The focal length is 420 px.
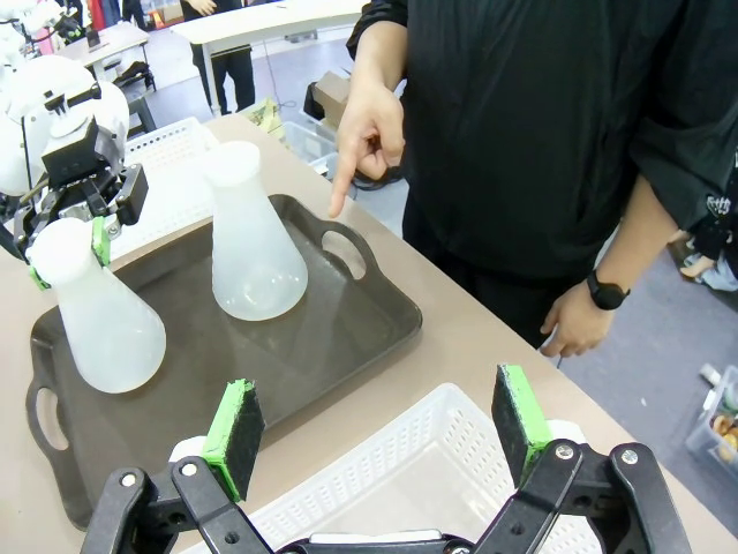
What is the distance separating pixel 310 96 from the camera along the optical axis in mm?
2175

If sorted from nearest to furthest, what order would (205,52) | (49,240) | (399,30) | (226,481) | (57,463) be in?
1. (226,481)
2. (49,240)
3. (57,463)
4. (399,30)
5. (205,52)

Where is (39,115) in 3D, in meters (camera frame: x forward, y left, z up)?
(0.289, 0.322, 0.167)

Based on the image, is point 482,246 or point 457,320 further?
point 482,246

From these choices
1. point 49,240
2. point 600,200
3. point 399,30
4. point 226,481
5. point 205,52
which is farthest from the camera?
point 205,52

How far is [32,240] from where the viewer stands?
0.270 meters

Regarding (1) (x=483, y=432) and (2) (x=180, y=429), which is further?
(2) (x=180, y=429)

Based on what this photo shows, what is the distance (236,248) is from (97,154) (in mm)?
162

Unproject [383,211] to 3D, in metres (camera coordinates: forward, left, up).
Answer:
(1.917, -0.060, 0.348)

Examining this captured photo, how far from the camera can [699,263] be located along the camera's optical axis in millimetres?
1531

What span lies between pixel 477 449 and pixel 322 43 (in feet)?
14.588

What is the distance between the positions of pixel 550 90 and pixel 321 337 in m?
0.338

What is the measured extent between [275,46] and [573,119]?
4351 millimetres

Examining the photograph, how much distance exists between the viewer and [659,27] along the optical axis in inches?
10.05

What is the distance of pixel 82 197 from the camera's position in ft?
0.968

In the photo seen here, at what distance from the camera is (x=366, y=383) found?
384mm

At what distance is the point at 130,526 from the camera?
73 millimetres

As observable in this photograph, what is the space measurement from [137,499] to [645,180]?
468mm

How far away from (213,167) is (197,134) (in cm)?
35.5

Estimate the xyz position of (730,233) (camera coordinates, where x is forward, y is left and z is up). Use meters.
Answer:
(1.417, -1.684, 0.249)

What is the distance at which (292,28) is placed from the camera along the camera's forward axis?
1460 mm

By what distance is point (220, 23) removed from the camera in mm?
1509

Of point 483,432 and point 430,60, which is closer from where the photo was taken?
point 483,432
